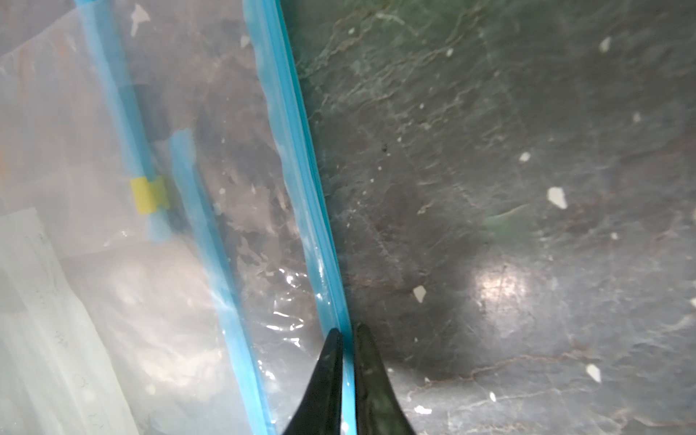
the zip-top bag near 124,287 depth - 4.6 in
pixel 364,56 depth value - 2.8 in
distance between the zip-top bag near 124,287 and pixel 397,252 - 5.1 in
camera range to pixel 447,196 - 3.0 in
